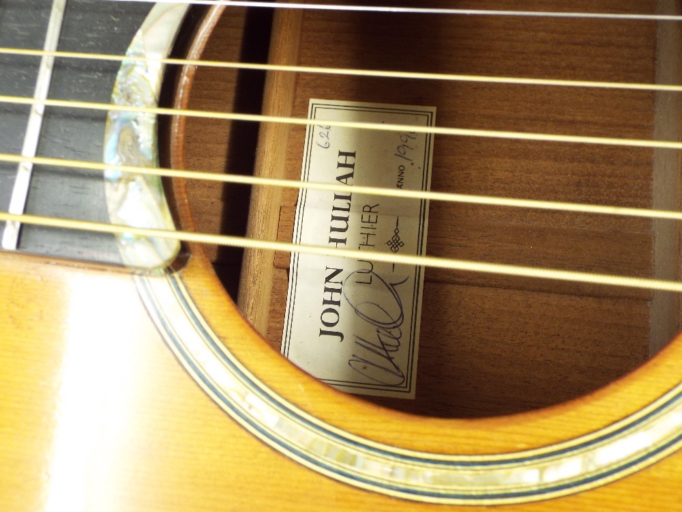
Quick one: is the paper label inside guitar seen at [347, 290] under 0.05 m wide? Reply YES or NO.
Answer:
YES.
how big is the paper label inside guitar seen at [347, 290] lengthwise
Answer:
I'd say 0.071 m.
